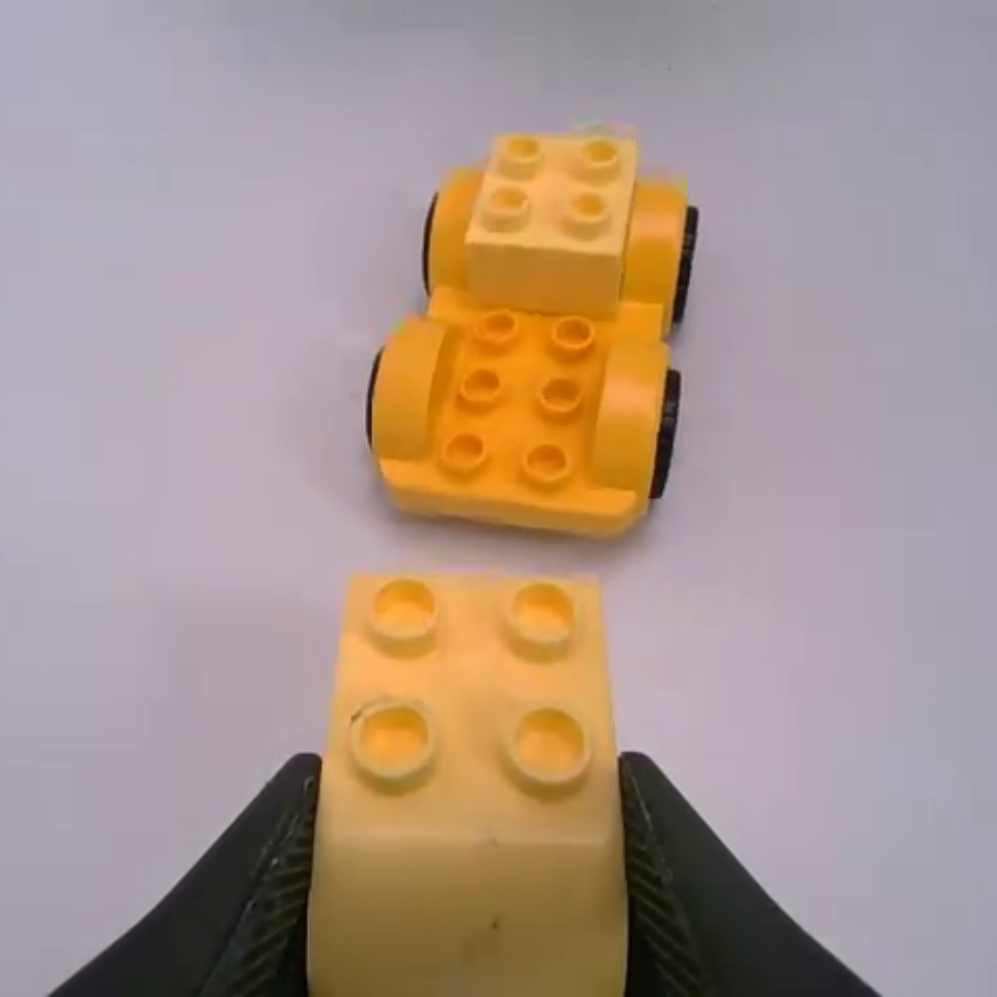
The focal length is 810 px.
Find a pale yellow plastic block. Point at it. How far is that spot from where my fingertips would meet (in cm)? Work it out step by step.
Where the fingertips would meet: at (460, 800), depth ~ 9.5 cm
Pale yellow plastic block: at (468, 836), depth ~ 8.2 cm
Forward = object depth - fingertip depth = 8.2 - 9.5 = -1.3 cm
Right of the fingertips ~ 0.1 cm
Down from the fingertips ~ -0.1 cm
Distance = sqrt(forward**2 + right**2 + down**2) = sqrt((-1.3)**2 + 0.1**2 + (-0.1)**2) = 1.3 cm
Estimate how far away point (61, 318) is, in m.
0.218
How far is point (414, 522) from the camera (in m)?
0.177
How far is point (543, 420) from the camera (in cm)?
15.9
